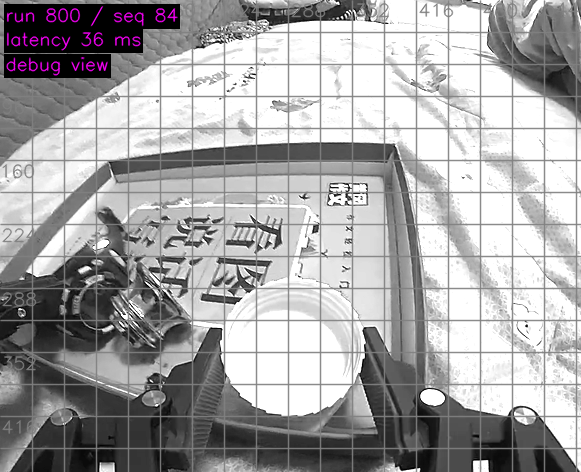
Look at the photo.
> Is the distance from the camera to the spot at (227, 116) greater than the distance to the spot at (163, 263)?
yes
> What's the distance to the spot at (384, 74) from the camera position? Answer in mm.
514
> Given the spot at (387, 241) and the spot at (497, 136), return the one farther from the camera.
spot at (497, 136)
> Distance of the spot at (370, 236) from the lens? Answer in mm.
212
